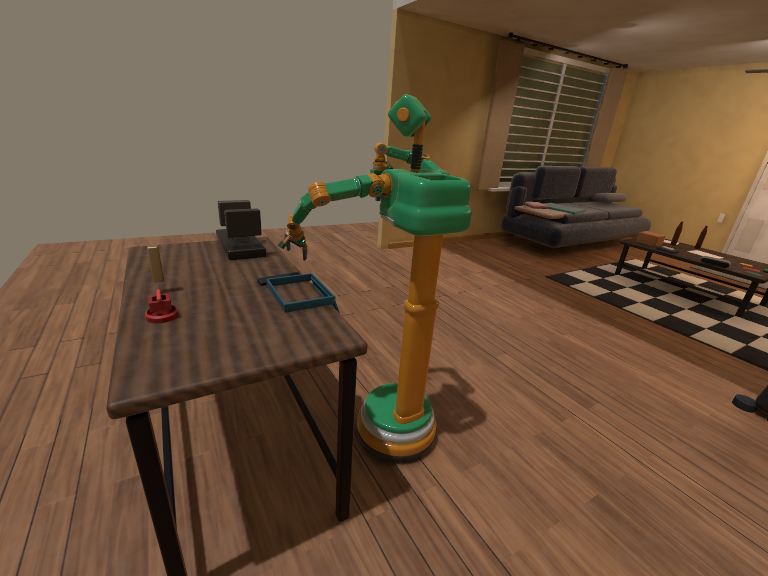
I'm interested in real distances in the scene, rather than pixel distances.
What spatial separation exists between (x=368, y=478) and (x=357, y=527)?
23.7 cm

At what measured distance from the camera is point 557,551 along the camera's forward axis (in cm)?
148.9

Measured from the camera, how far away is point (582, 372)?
104.81 inches

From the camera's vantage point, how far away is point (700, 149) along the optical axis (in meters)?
5.760

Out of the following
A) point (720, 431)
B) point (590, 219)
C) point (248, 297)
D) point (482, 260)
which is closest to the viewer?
point (248, 297)

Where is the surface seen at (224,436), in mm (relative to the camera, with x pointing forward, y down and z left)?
(1905, 767, 824)

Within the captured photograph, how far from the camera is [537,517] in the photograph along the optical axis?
1617 millimetres

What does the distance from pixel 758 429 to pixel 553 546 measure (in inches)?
68.96

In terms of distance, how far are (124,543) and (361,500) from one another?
91.7cm

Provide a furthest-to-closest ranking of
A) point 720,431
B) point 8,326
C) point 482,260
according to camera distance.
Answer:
1. point 482,260
2. point 8,326
3. point 720,431

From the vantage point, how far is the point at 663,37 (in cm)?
427.4

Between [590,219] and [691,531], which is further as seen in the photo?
[590,219]

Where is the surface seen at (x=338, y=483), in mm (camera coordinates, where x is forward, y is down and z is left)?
(1456, 772, 180)

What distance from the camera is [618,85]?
5926mm

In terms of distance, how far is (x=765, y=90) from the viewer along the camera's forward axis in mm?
5065

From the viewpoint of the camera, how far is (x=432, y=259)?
1.507 meters

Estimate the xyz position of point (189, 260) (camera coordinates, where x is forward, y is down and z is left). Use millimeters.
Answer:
(1752, -131, 924)

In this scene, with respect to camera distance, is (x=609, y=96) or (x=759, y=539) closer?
(x=759, y=539)

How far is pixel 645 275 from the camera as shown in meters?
4.740

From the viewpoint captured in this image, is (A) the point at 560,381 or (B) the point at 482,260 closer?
(A) the point at 560,381

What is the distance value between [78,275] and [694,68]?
8663mm

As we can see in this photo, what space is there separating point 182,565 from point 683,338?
3.911m

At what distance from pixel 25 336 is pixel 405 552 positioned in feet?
9.602
